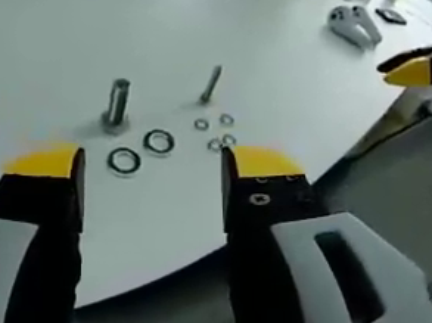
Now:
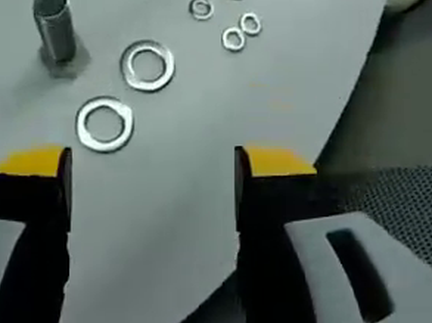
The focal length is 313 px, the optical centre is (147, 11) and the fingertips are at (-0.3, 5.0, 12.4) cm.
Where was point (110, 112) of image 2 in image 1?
[130, 158]
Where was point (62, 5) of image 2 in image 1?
[127, 87]
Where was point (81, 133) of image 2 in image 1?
[111, 164]
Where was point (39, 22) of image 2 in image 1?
[113, 92]
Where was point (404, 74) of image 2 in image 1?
[356, 198]
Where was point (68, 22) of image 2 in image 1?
[124, 102]
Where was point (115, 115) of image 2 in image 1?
[133, 161]
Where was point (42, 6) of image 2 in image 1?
[117, 84]
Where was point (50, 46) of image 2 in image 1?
[113, 110]
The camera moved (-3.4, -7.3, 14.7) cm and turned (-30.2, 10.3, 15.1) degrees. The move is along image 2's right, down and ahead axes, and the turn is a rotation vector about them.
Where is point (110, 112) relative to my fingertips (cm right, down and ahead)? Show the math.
In image 1: (130, 158)
Lens distortion: too large to triangulate
Estimated depth ≈ 18.8 cm
Right of the camera ≈ -2.4 cm
Down from the camera ≈ 6.4 cm
From the fingertips = (right, down, depth) - fingertips = (-2.4, 6.4, 18.8) - (-0.3, 5.0, 12.4) = (-2.1, 1.4, 6.4) cm
Between the fingers? no
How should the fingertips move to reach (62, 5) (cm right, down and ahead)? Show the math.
In image 1: (127, 87)
Lens distortion: small
Corrected for the turn = (127, 87) rotated by (30.2, -10.3, -15.1) degrees = (67, -70)
Disparity in y = -70 - 5 = -75 px
Pixels from centre = -70 - 11 = -81 px
Depth = (focal length × move down - pixels from centre × move ahead) / disparity = (313 × (-7.3) - (-81) × 14.7) / (-75) = (-2284.9 - (-1190.7)) / (-75) = -1094.2 / (-75) = 14.6 cm
Right of the camera ≈ -4.1 cm
Down from the camera ≈ -0.3 cm
From the fingertips = (right, down, depth) - fingertips = (-4.1, -0.3, 14.6) - (-0.3, 5.0, 12.4) = (-3.8, -5.3, 2.2) cm
Between the fingers? no
